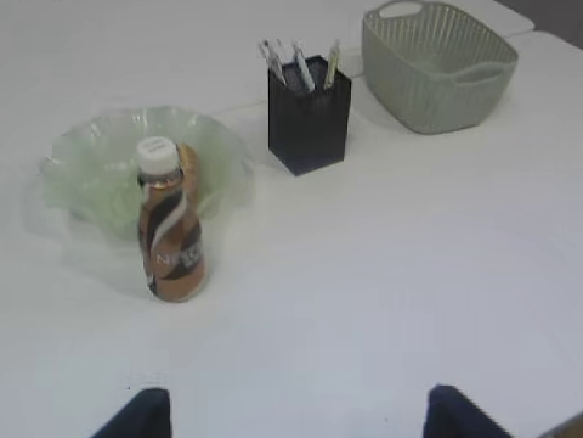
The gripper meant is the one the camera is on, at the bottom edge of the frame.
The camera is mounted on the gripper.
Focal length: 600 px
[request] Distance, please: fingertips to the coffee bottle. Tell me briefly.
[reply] The coffee bottle sits 41.3cm from the gripper's fingertips.
